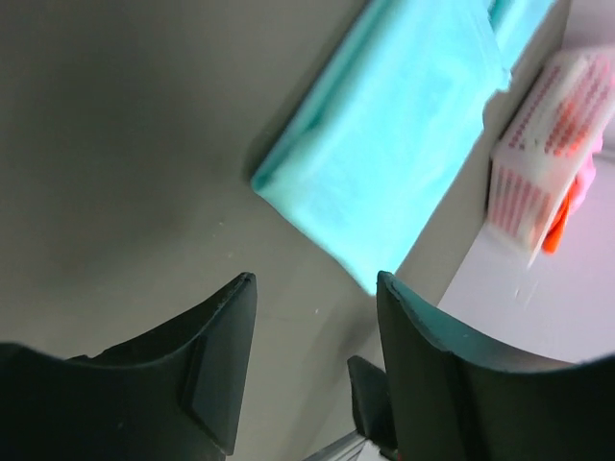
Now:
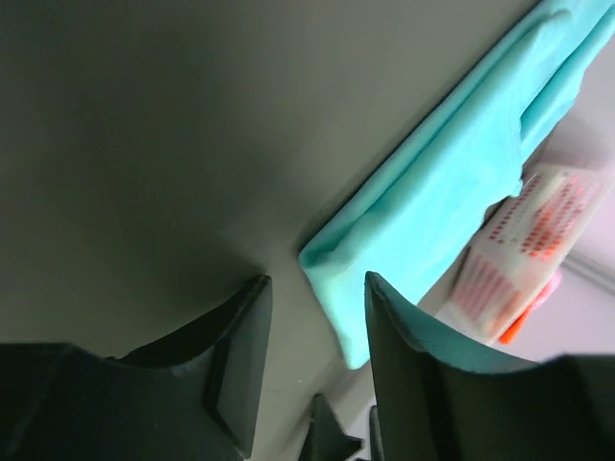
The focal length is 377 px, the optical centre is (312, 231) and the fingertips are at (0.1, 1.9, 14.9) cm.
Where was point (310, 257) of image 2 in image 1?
[260, 181]
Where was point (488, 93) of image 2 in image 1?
out of view
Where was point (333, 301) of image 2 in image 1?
[300, 215]
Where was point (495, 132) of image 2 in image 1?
[454, 21]
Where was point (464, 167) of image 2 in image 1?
[428, 67]
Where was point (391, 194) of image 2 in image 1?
[329, 106]
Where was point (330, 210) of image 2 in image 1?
[270, 135]
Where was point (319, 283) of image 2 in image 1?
[279, 203]
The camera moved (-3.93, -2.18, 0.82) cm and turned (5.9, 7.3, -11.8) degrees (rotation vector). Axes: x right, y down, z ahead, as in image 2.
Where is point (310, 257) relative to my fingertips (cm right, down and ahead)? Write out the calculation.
Same point in image 1: (260, 181)
Lens distortion: small
Corrected for the turn = (260, 181) rotated by (-5.9, -7.3, 11.8) degrees = (219, 204)
Parallax in x = 219 - 310 = -91 px
Pixels from centre = 219 - 312 = -93 px
Depth = (focal length × move right - pixels from centre × move ahead) / parallax = (377 × (-3.93) - (-93) × 0.82) / (-91) = (-1481.61 - (-76.26)) / (-91) = -1405.35 / (-91) = 15.4 cm
Right of the camera = (x - centre x) × depth / focal length = (310 - 312) × 15.4 / 377 = -0.1 cm
Down from the camera = (y - centre y) × depth / focal length = (257 - 231) × 15.4 / 377 = 1.1 cm
Offset = (right, down, depth) - fingertips = (-0.1, 1.1, 15.4) - (0.1, 1.9, 14.9) = (-0.2, -0.8, 0.5) cm
Would the fingertips close on that exact spot? maybe
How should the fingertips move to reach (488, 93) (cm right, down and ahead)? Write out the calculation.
Same point in image 1: out of view, so can't triangulate
Estimated depth ≈ 18.2 cm
Right of the camera = (x - centre x) × depth / focal length = (488 - 312) × 18.2 / 377 = 8.5 cm
Down from the camera = (y - centre y) × depth / focal length = (93 - 231) × 18.2 / 377 = -6.7 cm
Offset = (right, down, depth) - fingertips = (8.5, -6.7, 18.2) - (0.1, 1.9, 14.9) = (8.4, -8.6, 3.3) cm
Would the fingertips close on that exact spot? no
